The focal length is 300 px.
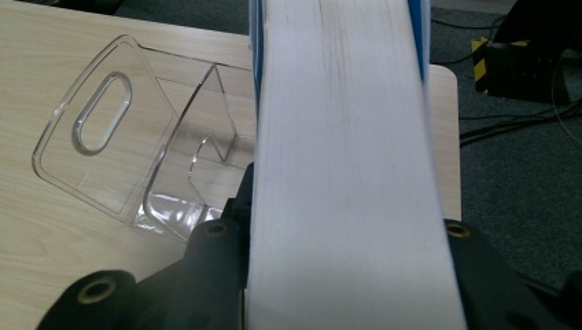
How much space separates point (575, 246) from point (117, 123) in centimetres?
136.7

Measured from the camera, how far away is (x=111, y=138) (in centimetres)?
27.5

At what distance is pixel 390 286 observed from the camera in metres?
0.062

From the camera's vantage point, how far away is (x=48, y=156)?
216mm

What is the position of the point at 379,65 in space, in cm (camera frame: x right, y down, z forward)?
(2.6, -2.9, 8.6)

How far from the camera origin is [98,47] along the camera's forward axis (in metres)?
0.450

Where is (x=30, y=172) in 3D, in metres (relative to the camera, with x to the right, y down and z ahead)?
(-0.317, 0.010, 0.362)

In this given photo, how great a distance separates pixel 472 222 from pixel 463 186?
135mm

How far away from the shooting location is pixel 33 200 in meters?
0.346

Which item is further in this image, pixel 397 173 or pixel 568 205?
pixel 568 205

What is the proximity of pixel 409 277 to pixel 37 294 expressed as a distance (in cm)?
38.5

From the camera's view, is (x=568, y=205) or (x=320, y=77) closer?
(x=320, y=77)

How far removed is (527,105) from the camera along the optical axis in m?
1.271

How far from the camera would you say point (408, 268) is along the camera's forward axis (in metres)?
0.064

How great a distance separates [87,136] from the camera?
29.2cm

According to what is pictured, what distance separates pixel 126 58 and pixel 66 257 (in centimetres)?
22.1

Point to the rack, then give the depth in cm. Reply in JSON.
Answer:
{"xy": [137, 138], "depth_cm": 31.8}

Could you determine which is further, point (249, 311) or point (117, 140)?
point (117, 140)
